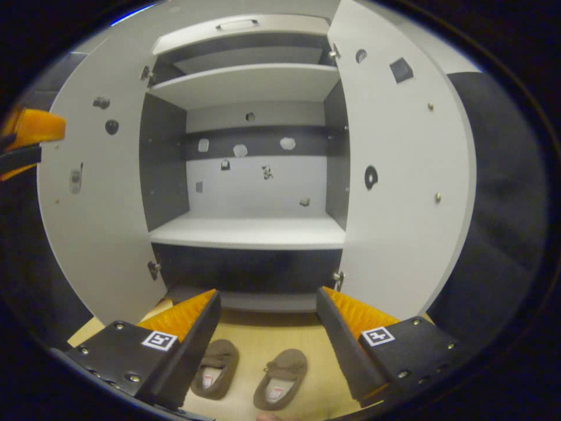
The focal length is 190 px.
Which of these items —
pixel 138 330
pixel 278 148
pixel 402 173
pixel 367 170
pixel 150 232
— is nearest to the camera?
pixel 138 330

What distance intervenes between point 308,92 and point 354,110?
0.250m

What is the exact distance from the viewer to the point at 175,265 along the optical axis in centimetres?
46.5

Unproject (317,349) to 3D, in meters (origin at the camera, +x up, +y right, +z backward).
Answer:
(-0.391, 0.102, -0.341)

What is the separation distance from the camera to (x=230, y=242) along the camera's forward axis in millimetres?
372

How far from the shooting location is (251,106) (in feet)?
1.757

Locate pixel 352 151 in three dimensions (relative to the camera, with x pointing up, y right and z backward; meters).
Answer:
(0.125, 0.138, -0.323)

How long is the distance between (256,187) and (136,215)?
1.248ft

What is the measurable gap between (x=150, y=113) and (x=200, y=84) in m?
0.152

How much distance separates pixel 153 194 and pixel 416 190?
0.529 m

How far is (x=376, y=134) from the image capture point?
227 millimetres

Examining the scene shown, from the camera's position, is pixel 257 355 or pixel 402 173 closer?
pixel 402 173

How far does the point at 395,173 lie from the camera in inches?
7.65

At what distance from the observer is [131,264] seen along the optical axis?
0.290m

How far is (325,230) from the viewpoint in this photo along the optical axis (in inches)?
17.10

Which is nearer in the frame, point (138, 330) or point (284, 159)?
point (138, 330)

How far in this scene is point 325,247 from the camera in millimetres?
359

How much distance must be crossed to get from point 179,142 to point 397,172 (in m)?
0.606

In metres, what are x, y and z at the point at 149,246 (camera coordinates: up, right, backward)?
(-0.098, -0.316, -0.368)

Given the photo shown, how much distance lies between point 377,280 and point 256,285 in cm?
34.5

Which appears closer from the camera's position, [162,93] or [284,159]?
[162,93]

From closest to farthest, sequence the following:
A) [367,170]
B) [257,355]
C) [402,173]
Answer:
1. [402,173]
2. [367,170]
3. [257,355]

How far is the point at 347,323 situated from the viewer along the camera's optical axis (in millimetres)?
86
